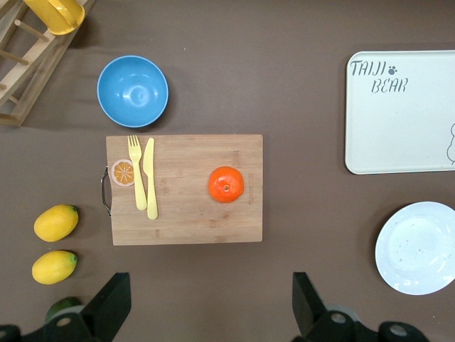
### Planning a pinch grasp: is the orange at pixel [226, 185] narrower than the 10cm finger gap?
Yep

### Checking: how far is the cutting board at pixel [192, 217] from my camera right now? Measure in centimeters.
60.1cm

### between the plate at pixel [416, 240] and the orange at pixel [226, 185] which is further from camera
The plate

